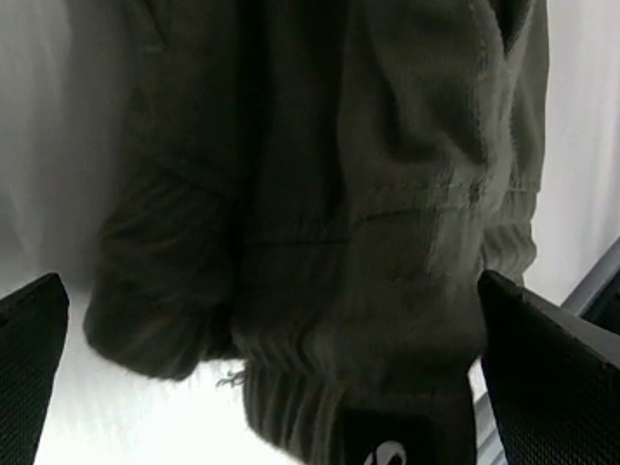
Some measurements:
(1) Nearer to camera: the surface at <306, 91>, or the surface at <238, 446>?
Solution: surface at <306, 91>
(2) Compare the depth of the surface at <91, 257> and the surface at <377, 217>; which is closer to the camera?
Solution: surface at <377, 217>
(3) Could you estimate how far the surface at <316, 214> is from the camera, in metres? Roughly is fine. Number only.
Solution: 0.16
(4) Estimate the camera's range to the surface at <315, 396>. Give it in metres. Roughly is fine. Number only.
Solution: 0.14
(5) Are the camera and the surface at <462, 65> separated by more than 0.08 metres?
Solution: yes
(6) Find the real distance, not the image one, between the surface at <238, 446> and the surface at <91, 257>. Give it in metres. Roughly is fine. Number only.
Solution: 0.10
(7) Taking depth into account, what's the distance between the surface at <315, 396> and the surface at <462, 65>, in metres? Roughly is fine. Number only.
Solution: 0.07
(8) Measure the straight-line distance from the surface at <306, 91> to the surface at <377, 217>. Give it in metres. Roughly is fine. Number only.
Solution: 0.04
